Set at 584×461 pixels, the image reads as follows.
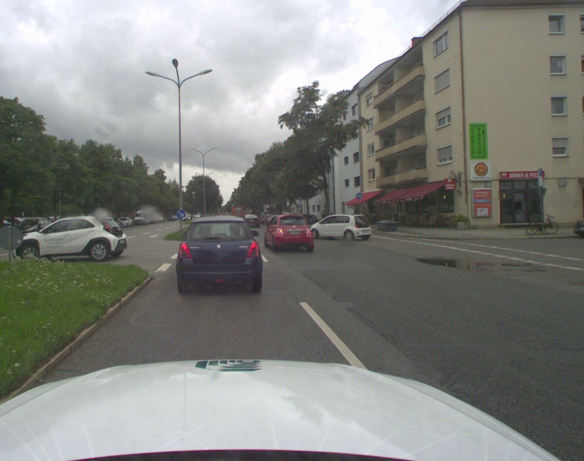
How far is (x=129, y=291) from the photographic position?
6.91 m

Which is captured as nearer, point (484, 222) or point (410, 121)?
point (484, 222)

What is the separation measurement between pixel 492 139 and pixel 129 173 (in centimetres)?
4551

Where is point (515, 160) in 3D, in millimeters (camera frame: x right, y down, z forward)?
(14366, -4664, 29083)

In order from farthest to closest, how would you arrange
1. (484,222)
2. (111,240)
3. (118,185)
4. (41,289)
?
(118,185)
(484,222)
(111,240)
(41,289)

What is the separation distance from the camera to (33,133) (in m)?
27.0

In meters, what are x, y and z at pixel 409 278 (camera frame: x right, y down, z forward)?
(2.60, 1.08, 9.87)

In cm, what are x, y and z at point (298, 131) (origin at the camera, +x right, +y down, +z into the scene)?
(26, -831, 3357)

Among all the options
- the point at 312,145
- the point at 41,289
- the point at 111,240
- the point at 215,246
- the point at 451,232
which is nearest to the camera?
the point at 41,289

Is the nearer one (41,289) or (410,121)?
(41,289)

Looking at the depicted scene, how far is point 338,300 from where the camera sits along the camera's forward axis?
7.17m

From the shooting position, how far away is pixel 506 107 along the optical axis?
28.8m

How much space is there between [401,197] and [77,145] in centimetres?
3111

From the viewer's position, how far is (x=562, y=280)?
10093mm

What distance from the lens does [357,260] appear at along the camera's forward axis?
13389 millimetres

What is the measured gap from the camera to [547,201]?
97.3 feet

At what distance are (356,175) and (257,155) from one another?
28320 millimetres

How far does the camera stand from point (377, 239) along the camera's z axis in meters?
22.8

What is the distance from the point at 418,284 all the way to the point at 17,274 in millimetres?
8492

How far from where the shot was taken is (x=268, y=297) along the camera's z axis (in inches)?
284

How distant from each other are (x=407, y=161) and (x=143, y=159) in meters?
53.2

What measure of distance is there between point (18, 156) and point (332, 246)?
23.2 meters

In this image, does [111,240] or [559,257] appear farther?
[559,257]
